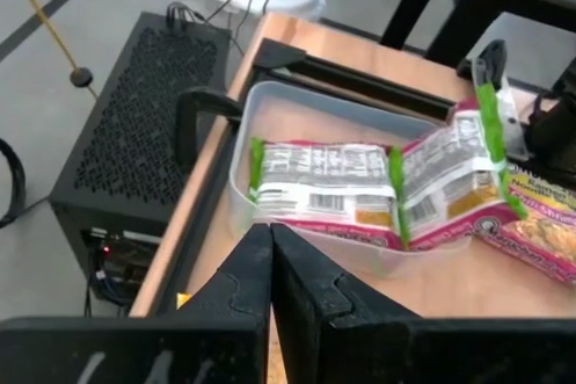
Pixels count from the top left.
[request] How much left-right adjustment before the fingers are lined up with the packet at column 321, row 186?
1. right by 65 mm
2. left by 65 mm
[reply] 1. right by 65 mm
[request] How far in front of the tool tip does the packet at column 321, row 186 sit along the gripper's pointing direction, ignoring sideways offset?
1. 156 mm
2. 222 mm
[reply] 2. 222 mm
